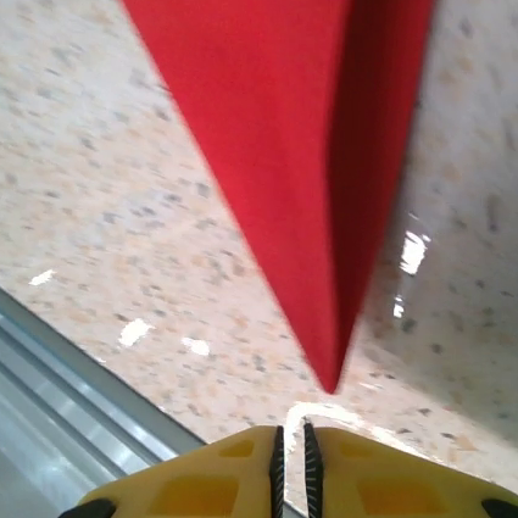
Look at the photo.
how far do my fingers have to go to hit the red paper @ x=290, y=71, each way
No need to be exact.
To get to the red paper: 0 cm to the left, 7 cm up and 3 cm forward.
